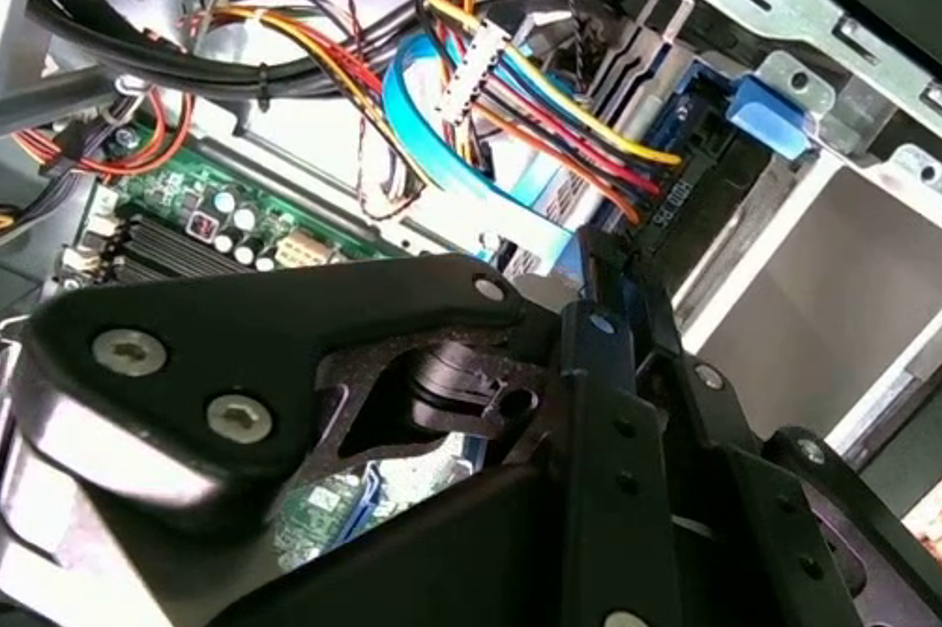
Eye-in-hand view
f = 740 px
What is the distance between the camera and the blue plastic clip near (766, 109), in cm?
The camera is 14.8cm from the blue plastic clip near (766, 109).
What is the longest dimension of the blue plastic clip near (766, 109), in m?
That's around 0.020m.
